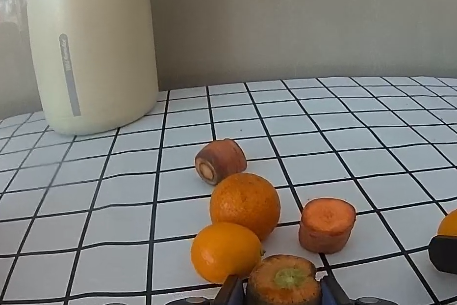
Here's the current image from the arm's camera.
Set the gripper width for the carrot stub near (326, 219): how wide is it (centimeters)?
It's about 3 centimeters across.
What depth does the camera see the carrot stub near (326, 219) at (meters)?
I'd say 0.19 meters.
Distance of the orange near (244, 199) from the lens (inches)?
The camera is 8 inches from the orange near (244, 199).
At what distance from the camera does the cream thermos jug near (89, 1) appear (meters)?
It's roughly 0.26 meters from the lens.
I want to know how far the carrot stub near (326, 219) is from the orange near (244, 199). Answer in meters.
Best guess: 0.04 meters.
